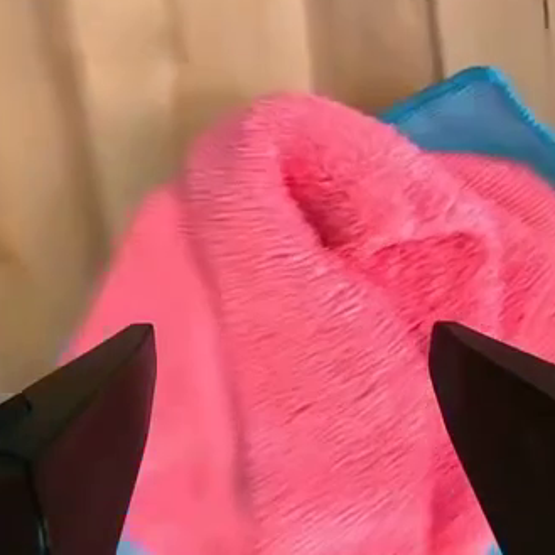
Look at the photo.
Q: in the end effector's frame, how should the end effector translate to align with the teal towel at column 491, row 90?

right 2.6 in and up 1.7 in

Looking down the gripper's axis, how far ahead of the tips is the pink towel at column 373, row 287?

1.7 in

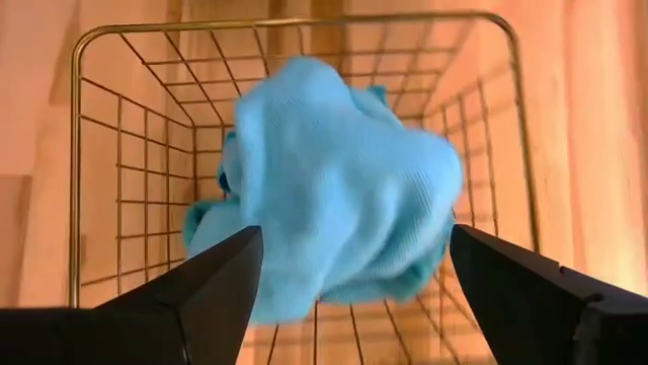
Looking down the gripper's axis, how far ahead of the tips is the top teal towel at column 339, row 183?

2.3 in

